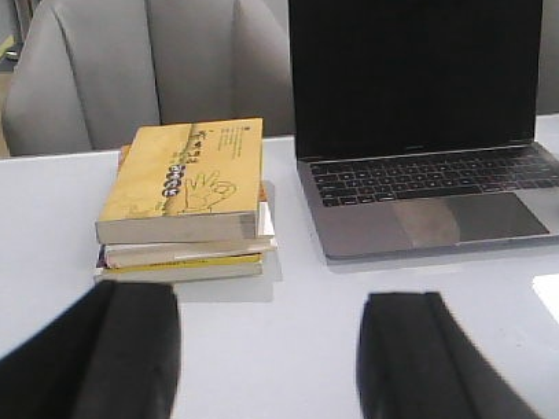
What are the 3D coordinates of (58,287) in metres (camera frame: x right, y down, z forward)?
(-0.204, 0.072, 0.626)

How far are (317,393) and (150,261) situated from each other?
0.679 ft

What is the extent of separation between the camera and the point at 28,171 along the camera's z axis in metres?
0.830

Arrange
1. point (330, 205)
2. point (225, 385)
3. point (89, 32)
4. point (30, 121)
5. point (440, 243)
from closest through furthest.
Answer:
point (225, 385) → point (440, 243) → point (330, 205) → point (30, 121) → point (89, 32)

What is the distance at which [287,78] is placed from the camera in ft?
3.432

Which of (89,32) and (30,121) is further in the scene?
(89,32)

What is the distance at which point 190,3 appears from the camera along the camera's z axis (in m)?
1.097

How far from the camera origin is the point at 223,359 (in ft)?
1.761

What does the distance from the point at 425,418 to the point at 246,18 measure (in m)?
1.066

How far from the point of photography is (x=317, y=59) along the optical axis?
775 millimetres

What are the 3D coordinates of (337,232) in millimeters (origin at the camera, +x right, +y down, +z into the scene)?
(58, 23, 674)

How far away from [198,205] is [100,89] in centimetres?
55.8

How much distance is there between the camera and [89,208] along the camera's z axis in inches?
29.54

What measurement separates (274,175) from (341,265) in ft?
0.663

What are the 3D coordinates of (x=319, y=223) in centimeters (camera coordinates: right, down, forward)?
(4.1, 1.4, 69.0)

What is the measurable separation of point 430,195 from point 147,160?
0.999 ft

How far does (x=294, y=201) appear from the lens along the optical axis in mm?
748

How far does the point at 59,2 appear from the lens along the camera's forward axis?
1062 mm

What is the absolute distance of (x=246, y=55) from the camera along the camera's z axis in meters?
1.088

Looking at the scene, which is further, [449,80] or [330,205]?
[449,80]

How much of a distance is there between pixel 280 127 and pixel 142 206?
19.16 inches

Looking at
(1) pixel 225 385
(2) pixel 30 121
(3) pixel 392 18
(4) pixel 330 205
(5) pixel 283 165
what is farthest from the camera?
(2) pixel 30 121

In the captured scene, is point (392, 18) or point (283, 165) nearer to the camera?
point (392, 18)
